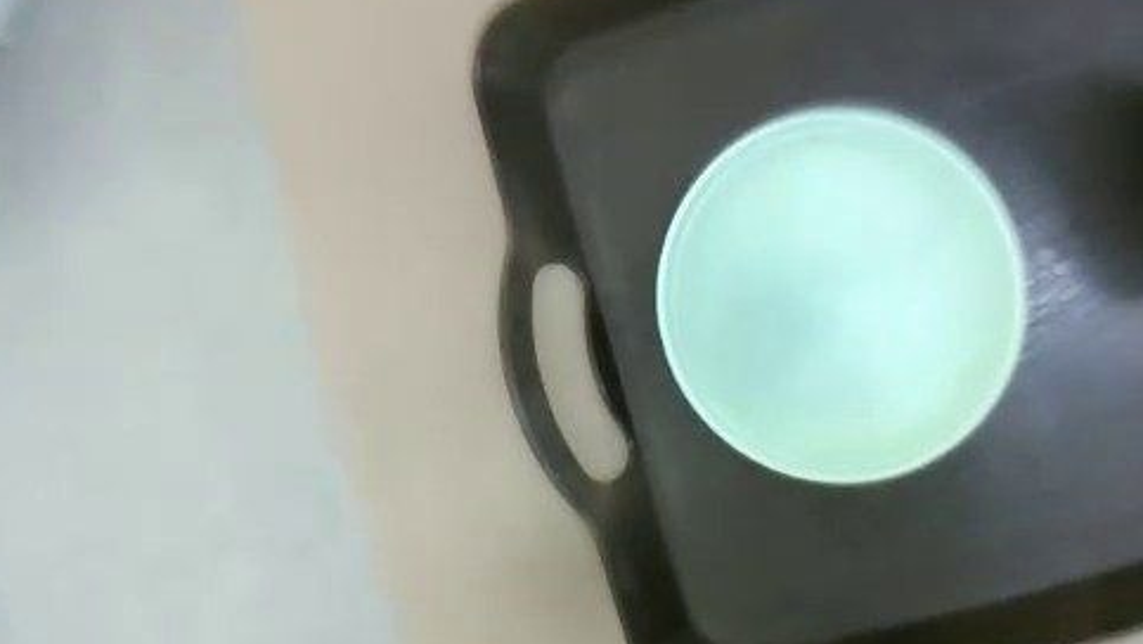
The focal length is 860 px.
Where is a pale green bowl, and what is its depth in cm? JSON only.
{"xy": [838, 266], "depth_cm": 30.2}
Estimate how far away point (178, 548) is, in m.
1.467
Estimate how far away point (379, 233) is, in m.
0.353
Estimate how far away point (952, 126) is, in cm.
29.2
